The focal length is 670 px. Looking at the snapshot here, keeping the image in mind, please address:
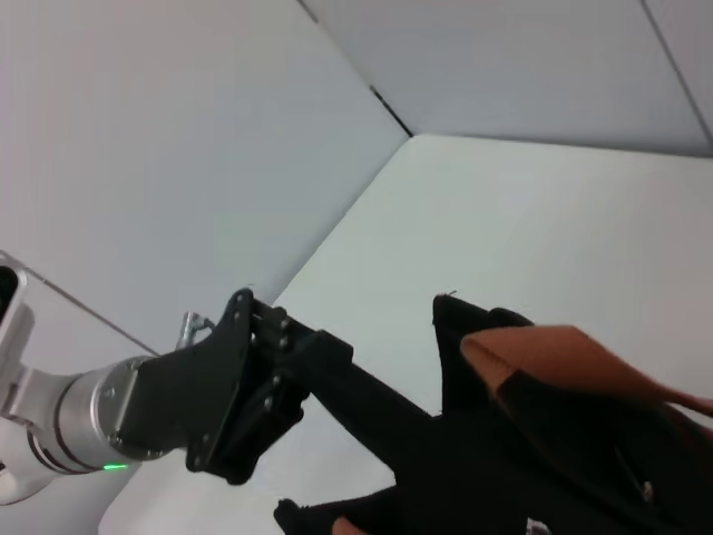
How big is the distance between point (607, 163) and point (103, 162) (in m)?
0.501

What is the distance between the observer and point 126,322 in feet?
2.503

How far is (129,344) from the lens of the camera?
2.530 feet

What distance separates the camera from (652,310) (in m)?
0.478

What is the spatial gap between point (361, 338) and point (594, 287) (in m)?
0.238

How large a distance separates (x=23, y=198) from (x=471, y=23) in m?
0.466

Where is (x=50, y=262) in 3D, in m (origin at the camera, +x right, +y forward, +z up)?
(-0.325, 0.707, 0.007)

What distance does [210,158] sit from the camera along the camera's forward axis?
0.767m

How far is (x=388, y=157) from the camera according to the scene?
2.901 ft

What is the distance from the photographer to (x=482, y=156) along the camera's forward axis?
0.741m

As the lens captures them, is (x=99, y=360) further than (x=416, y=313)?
Yes

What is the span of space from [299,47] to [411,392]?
1.440 feet

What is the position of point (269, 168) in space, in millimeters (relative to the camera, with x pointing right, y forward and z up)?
(-113, 808, 120)

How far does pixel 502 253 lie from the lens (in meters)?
0.616

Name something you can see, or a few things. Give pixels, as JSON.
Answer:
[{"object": "bag", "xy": [525, 480]}]

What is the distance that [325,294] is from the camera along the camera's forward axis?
763 mm

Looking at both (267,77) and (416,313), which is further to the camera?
(267,77)
